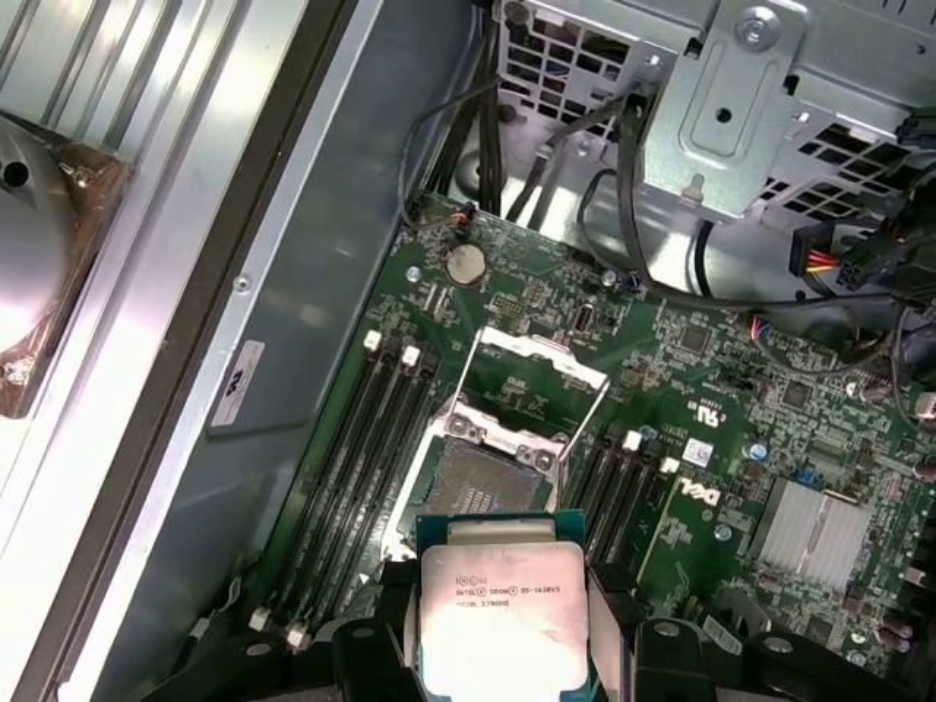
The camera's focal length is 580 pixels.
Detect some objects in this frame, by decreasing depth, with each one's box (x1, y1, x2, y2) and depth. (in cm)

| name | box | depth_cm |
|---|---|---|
| gray rounded object | [0, 118, 75, 351] | 30.2 |
| black cable | [693, 221, 714, 298] | 30.1 |
| black memory slot | [275, 338, 399, 610] | 29.6 |
| black memory slot | [314, 358, 437, 617] | 29.5 |
| black memory slot | [292, 367, 412, 619] | 29.5 |
| green motherboard | [254, 195, 936, 673] | 29.2 |
| black memory slot | [605, 455, 661, 562] | 28.9 |
| black memory slot | [563, 437, 613, 509] | 28.9 |
| black memory slot | [586, 450, 639, 563] | 28.8 |
| black cable | [755, 333, 892, 377] | 28.1 |
| black cable | [506, 98, 624, 222] | 28.1 |
| black cable | [891, 306, 935, 433] | 27.9 |
| silver heatsink | [749, 478, 872, 592] | 27.9 |
| black cable | [801, 273, 861, 344] | 27.6 |
| black cable | [576, 168, 624, 271] | 25.8 |
| black cable | [617, 108, 892, 313] | 23.2 |

